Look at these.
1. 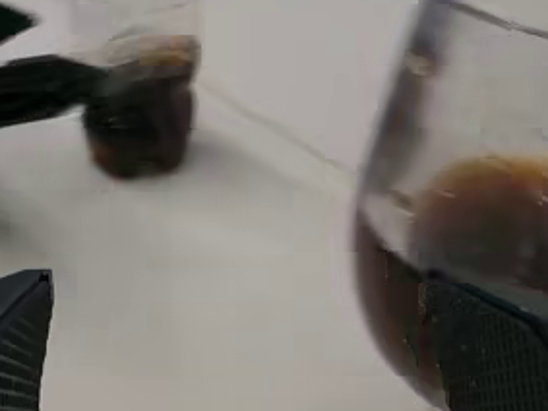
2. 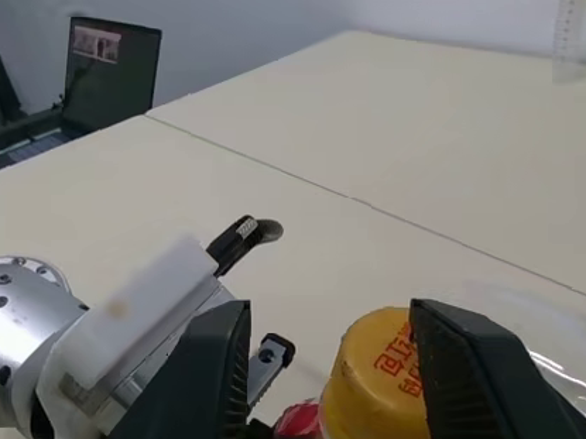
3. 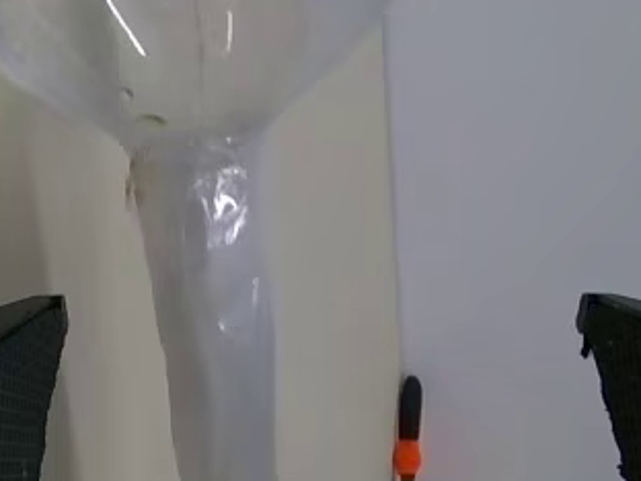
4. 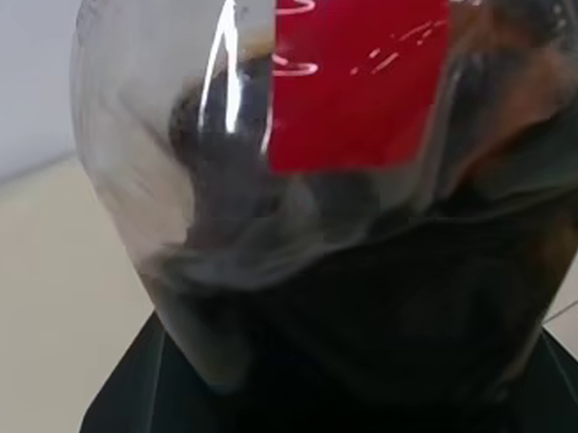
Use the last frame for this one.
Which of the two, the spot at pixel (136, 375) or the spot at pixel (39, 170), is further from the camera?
The spot at pixel (39, 170)
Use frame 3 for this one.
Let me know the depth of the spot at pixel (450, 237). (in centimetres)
56.7 cm
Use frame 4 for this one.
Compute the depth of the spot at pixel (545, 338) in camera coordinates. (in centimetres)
7.6 cm
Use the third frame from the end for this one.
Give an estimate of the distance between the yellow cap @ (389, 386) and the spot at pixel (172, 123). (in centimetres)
60.9 cm
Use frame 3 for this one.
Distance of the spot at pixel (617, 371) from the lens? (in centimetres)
9.9 cm
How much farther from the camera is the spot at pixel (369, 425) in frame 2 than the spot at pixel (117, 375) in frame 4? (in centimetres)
2.4 cm
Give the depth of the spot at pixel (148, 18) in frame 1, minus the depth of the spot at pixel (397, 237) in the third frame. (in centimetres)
-20.2 cm
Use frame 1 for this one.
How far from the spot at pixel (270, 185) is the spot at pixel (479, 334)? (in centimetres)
31.6 cm
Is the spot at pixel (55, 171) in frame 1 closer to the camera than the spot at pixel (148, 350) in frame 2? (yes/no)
No
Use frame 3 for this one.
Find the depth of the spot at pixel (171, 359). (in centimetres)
12.1 cm
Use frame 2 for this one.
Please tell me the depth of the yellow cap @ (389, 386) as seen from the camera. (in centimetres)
9.3 cm
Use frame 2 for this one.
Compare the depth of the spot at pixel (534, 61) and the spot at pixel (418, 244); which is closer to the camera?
The spot at pixel (418, 244)
